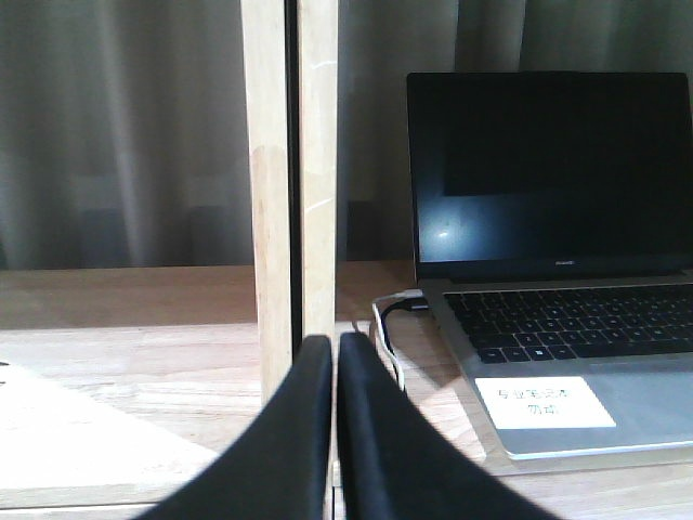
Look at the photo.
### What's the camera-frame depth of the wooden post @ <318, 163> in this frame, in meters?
0.261 m

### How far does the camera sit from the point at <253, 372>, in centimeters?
41.8 cm

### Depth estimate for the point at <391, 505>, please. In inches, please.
2.5 in

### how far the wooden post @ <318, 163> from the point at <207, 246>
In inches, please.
17.1 in

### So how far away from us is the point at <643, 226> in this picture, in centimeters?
56.2 cm

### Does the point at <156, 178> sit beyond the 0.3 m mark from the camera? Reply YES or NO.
YES

